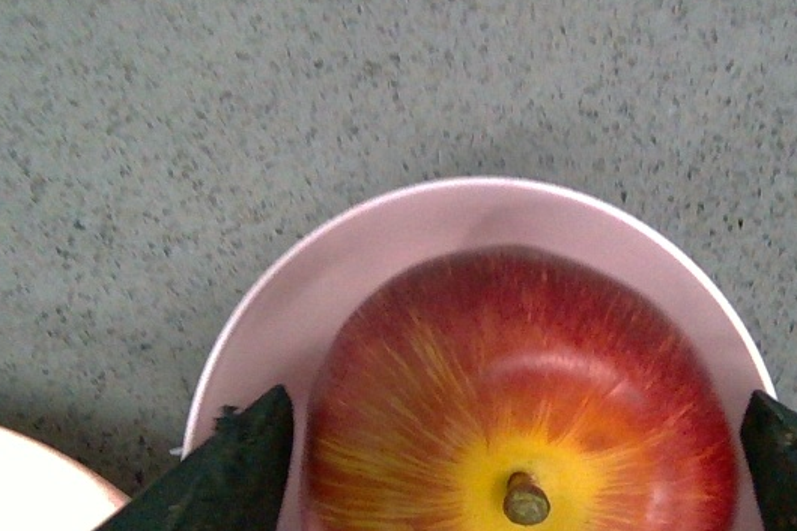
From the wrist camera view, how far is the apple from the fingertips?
~0.8 in.
